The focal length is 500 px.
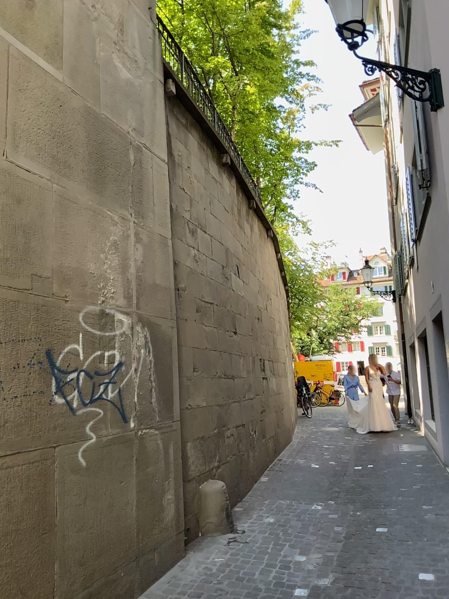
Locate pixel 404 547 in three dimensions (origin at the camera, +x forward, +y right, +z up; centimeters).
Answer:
(418, 150, -209)

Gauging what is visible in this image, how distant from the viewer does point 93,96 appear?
3.75m

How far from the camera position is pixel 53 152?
3.24 metres

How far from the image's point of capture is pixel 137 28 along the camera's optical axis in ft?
15.1

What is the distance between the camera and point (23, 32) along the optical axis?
3.14 metres

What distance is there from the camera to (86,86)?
3.68 metres

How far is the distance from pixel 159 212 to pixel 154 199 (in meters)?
0.13

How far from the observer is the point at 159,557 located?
12.6 feet

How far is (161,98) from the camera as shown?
4.84 m

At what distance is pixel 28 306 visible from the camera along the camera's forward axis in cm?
288

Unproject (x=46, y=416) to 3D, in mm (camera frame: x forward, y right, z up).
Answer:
(2928, -1049, -696)

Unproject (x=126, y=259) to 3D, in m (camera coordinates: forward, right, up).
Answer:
(3.90, -0.77, 0.30)

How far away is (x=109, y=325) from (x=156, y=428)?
103cm

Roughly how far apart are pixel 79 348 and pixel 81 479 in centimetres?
82

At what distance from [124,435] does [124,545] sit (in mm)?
736

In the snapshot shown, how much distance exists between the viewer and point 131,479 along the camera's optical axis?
3.65 metres

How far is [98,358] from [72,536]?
1.11m

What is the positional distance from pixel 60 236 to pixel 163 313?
137 cm
